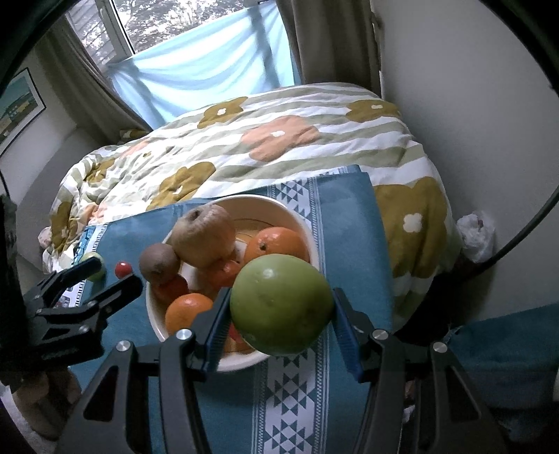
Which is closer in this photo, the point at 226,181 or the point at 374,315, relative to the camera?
the point at 374,315

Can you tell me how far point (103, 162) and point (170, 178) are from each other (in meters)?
0.829

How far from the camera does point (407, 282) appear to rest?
41.9 centimetres

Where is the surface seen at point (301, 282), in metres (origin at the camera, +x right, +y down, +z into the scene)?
(0.009, 0.019, 0.092)

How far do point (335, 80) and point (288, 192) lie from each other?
1.188 meters

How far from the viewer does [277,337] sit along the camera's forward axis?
0.086 metres

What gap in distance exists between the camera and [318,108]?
76.0 cm

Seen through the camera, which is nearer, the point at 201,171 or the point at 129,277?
the point at 129,277

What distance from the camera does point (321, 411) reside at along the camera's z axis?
14.5 cm

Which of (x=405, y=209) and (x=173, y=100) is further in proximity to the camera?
(x=173, y=100)

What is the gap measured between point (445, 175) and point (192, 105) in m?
1.598

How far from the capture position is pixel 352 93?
0.818 m

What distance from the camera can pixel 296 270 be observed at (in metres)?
0.095

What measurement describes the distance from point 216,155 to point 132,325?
0.646 metres

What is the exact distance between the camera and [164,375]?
1.91 inches

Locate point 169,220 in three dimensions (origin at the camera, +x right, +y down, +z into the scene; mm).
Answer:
(-184, -31, 322)

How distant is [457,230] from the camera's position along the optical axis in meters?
0.444
